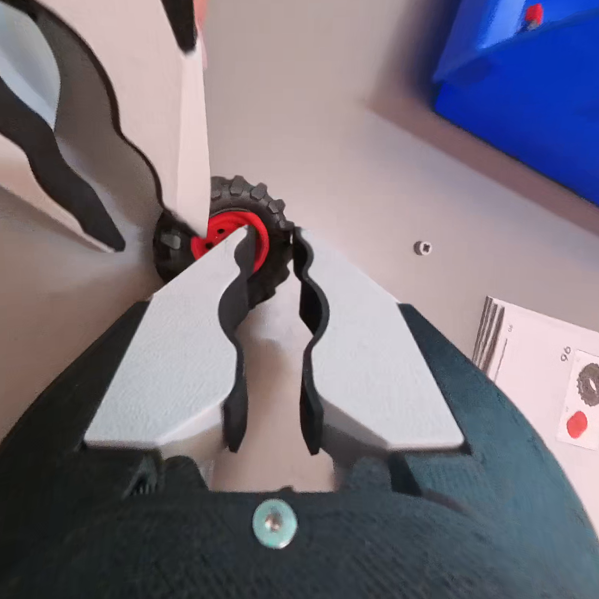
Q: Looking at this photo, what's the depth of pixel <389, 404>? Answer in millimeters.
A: Pixel <389, 404> sits about 73 millimeters away.
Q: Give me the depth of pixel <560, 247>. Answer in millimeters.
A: Roughly 229 millimeters from the viewpoint.
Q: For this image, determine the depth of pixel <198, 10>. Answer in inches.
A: Maybe 4 inches.
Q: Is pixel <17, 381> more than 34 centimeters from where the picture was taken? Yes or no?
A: no
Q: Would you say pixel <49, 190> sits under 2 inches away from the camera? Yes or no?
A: no
